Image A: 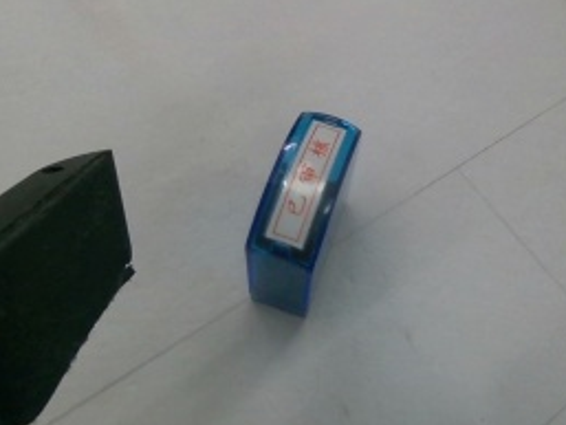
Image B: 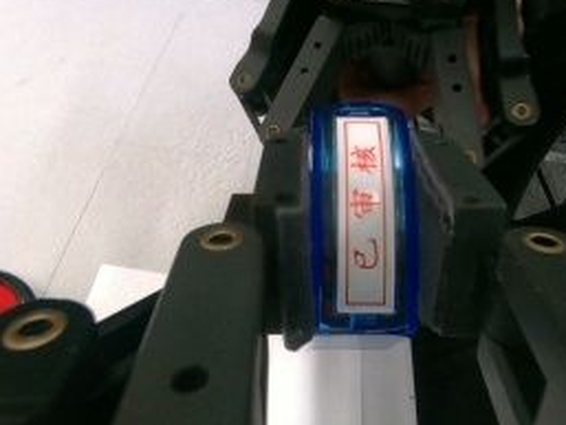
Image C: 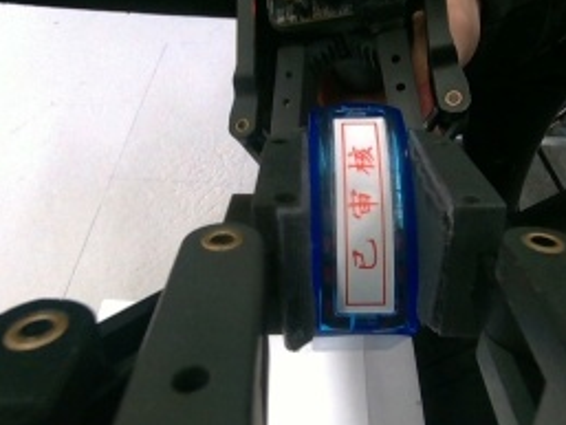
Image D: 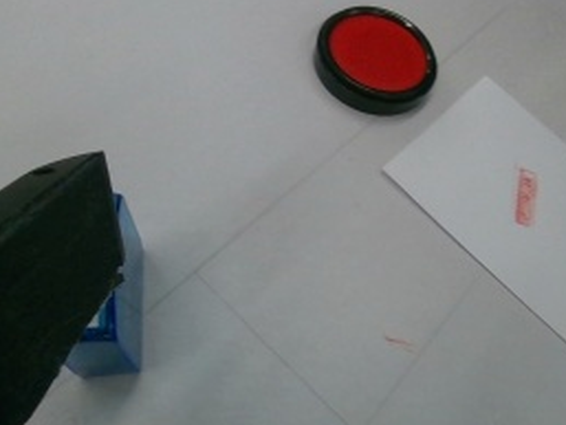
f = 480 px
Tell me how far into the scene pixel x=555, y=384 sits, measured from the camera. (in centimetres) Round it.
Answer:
around 20 centimeters
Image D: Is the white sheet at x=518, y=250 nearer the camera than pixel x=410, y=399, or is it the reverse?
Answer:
pixel x=410, y=399
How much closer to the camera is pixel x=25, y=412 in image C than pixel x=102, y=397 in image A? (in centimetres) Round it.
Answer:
11 centimeters
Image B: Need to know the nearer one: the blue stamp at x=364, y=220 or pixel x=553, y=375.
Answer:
pixel x=553, y=375
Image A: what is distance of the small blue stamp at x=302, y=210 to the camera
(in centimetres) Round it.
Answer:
around 12 centimeters
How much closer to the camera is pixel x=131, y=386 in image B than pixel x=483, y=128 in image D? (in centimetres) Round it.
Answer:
21 centimeters
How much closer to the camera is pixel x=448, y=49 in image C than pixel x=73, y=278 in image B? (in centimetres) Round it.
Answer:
12 centimeters
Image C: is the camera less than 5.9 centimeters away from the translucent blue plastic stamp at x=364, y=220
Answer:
no
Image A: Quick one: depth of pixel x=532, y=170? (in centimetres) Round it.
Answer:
around 19 centimeters
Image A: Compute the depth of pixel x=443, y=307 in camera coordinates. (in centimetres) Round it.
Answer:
around 17 centimeters
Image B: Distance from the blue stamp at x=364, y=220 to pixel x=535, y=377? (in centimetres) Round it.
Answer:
around 4 centimeters
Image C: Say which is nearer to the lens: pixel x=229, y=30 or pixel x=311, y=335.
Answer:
pixel x=311, y=335
